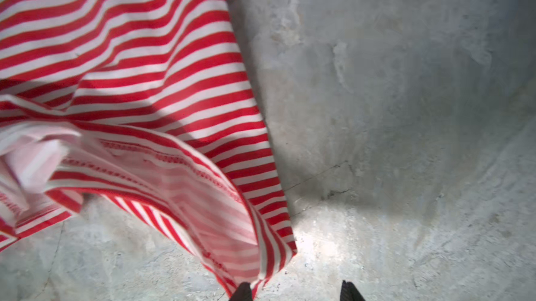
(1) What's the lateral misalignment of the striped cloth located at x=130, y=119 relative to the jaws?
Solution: 11.0 cm left
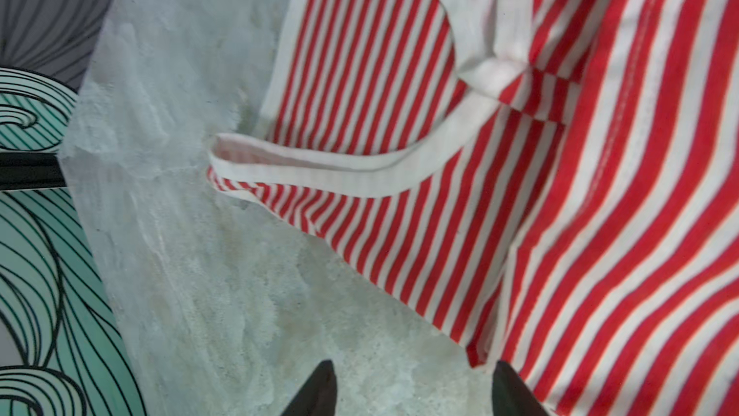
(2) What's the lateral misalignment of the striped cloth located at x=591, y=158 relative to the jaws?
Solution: 5.7 cm right
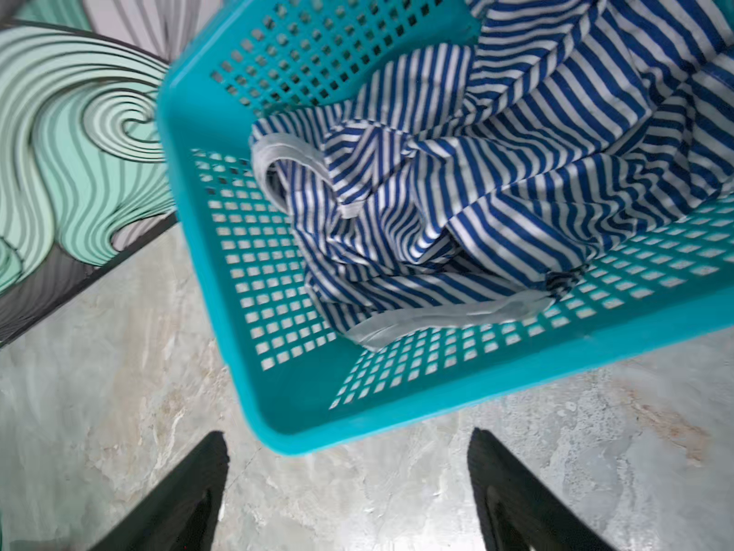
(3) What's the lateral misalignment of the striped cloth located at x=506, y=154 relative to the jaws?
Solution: 9.5 cm right
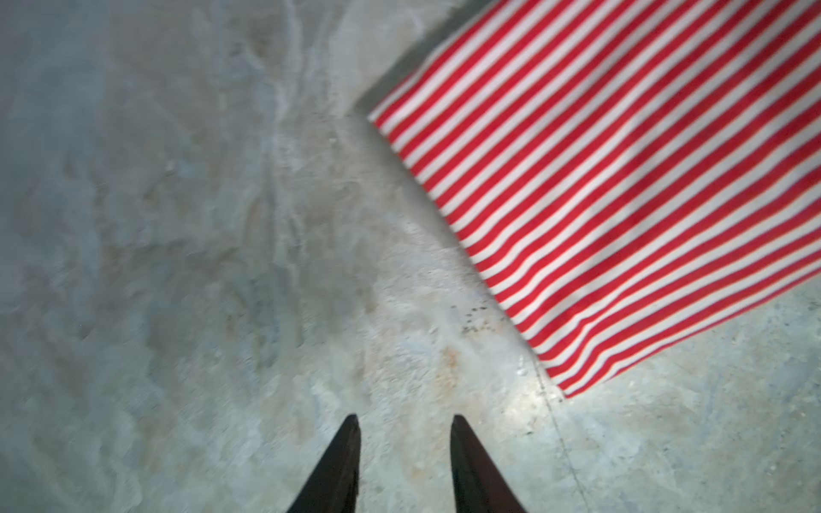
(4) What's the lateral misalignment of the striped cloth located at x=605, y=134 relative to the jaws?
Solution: 9.8 cm right
